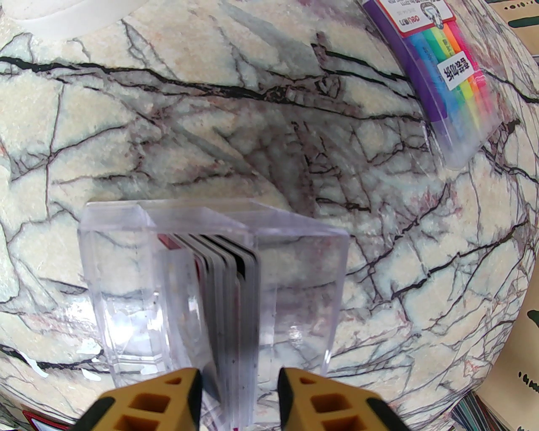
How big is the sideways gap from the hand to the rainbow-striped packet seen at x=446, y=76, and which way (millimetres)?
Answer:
Right by 138 millimeters.
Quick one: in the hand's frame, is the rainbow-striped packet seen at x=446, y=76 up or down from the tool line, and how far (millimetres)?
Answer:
Up by 110 millimeters.
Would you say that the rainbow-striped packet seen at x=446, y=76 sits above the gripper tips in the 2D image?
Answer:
Yes.
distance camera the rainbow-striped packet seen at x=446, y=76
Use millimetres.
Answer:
133 millimeters.
